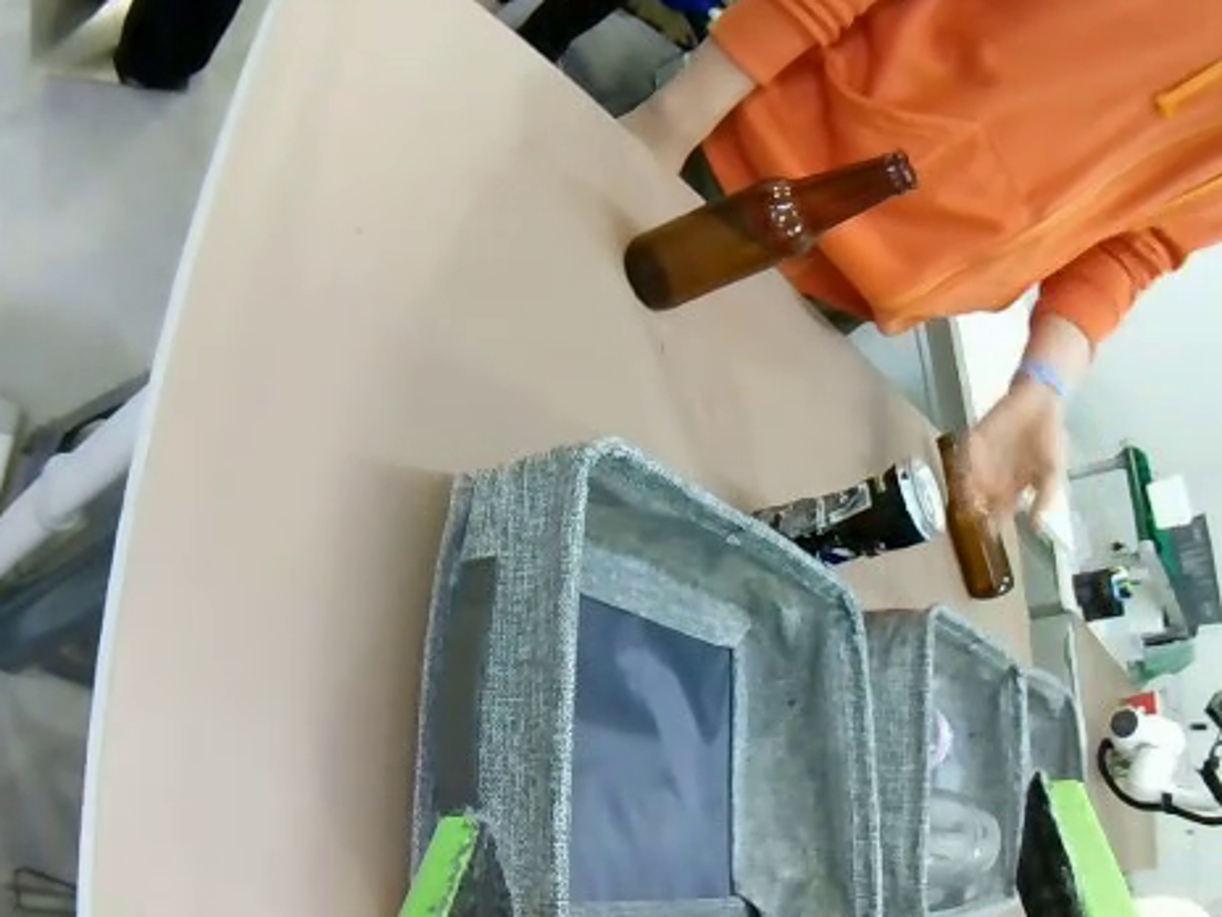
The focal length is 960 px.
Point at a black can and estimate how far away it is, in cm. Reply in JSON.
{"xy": [894, 512], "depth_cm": 58.0}
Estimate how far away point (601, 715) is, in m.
0.489
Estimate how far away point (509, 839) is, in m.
0.345
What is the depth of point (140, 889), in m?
0.293
